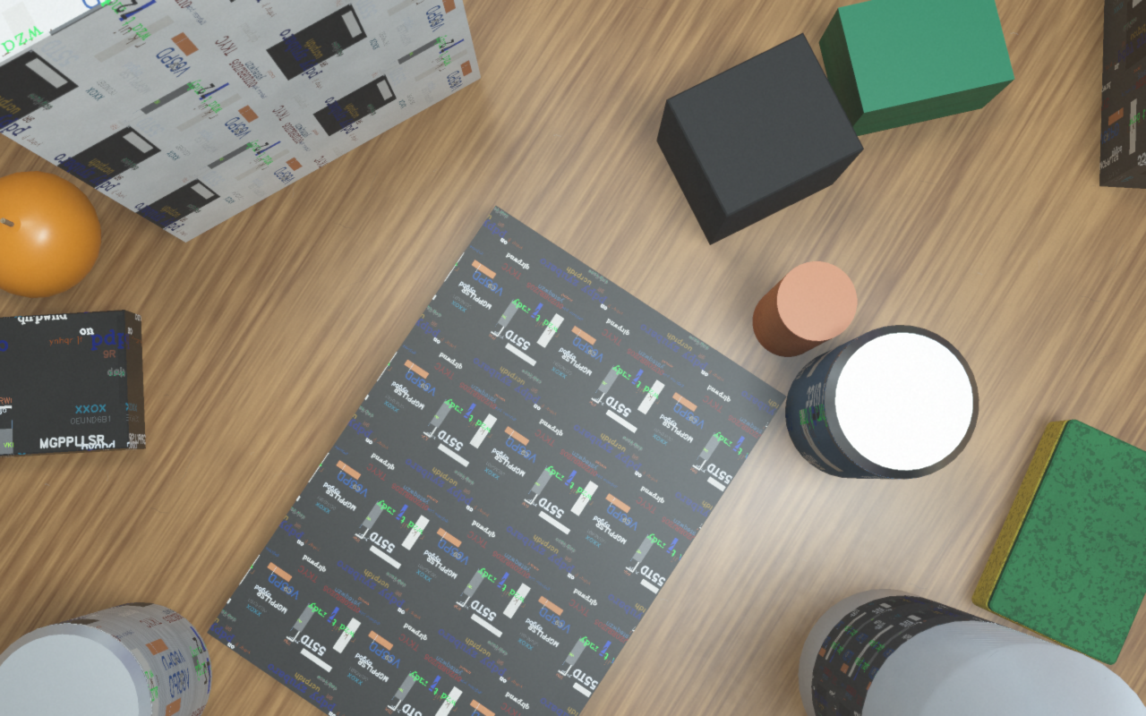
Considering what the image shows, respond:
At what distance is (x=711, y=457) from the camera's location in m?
0.684

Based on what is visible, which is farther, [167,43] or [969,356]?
[969,356]

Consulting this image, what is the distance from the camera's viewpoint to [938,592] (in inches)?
27.99

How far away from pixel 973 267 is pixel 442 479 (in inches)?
11.50

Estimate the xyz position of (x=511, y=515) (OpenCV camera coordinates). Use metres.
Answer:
(-0.030, 0.076, 0.682)

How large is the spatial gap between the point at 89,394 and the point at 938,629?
0.416 m

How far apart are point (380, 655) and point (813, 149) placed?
0.315m

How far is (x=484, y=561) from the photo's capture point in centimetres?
68.0

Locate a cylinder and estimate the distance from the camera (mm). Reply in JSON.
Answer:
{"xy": [805, 309], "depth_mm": 633}

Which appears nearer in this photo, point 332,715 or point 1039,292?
point 332,715

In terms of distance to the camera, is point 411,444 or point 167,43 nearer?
point 167,43

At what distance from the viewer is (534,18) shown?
73.6 centimetres

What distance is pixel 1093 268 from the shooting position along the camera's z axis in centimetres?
72.4

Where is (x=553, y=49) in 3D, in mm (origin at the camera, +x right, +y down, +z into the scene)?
(-10, -161, 734)

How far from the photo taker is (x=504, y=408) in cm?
68.6

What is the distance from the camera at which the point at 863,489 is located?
2.347ft

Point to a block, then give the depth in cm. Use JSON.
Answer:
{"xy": [914, 60], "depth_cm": 67.8}

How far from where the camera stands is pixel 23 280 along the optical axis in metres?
0.678

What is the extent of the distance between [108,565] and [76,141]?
26.3cm
